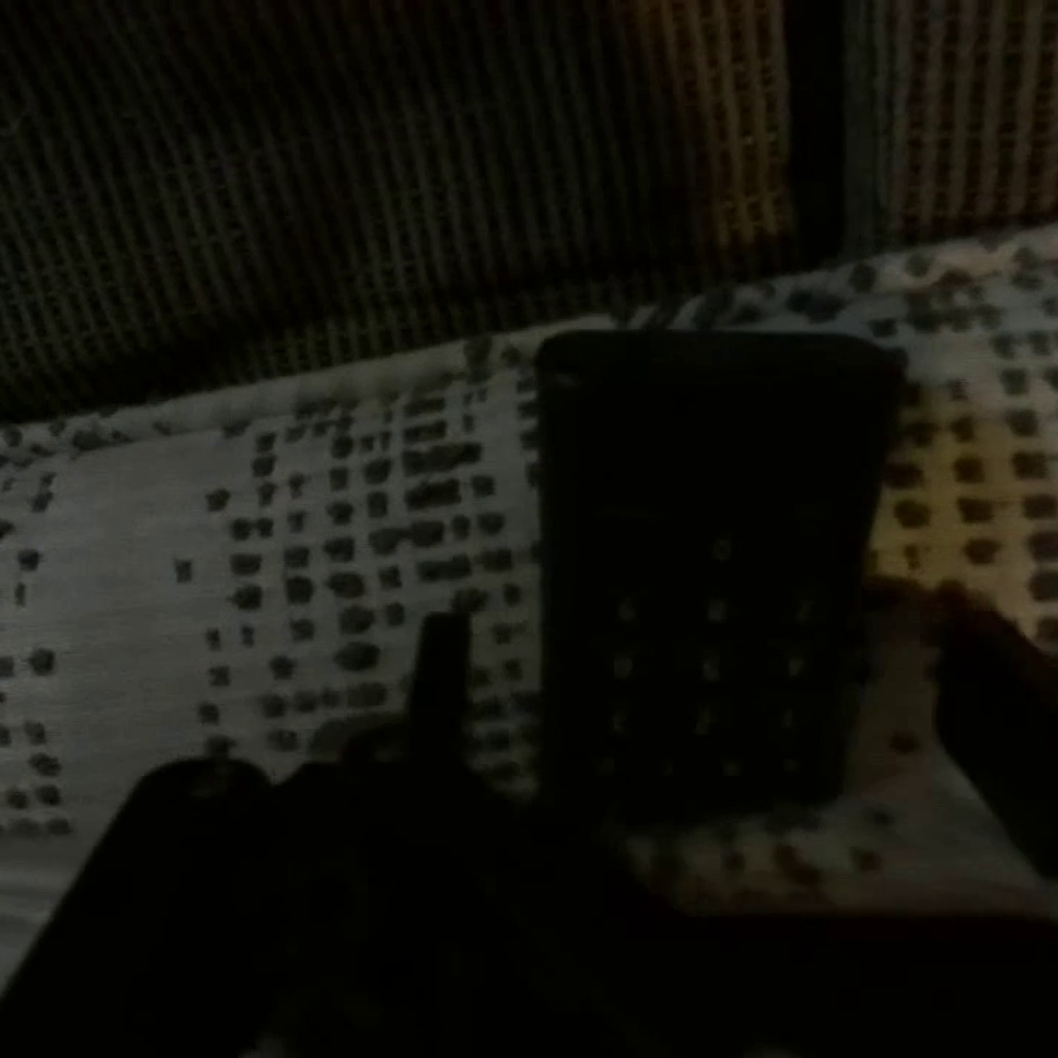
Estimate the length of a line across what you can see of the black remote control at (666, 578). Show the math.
Real size ≈ 4.7 cm
Edge pixels: (542, 578), (861, 578)
Apparent size = 861 - 542 = 319 px
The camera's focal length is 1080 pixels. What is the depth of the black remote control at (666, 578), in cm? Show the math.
Distance from the camera = focal length · real size / apparent size = 1080 · 4.7 / 319 = 15.9 cm
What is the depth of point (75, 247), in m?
0.235
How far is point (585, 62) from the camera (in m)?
0.206
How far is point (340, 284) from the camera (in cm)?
23.9
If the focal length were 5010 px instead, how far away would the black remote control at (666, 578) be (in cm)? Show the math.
Distance from the camera = focal length · real size / apparent size = 5010 · 4.7 / 319 = 73.8 cm
